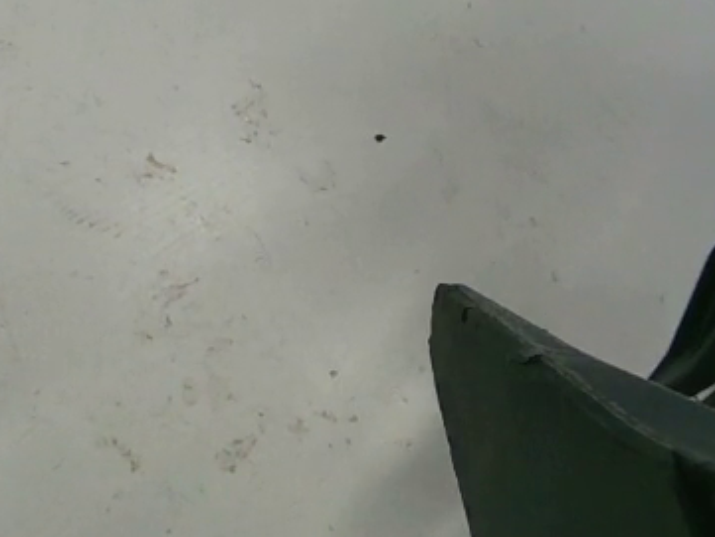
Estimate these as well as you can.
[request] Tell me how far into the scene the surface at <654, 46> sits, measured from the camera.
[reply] 672 mm
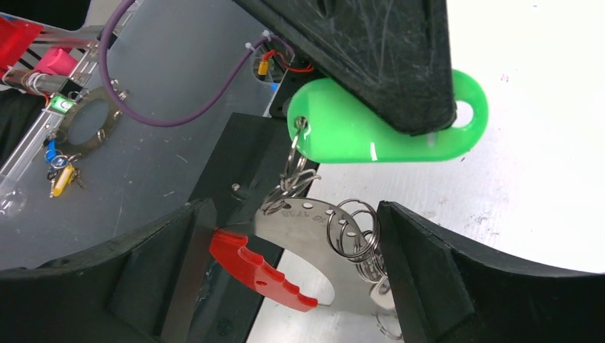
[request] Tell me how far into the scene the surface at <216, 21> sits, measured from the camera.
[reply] 484 mm
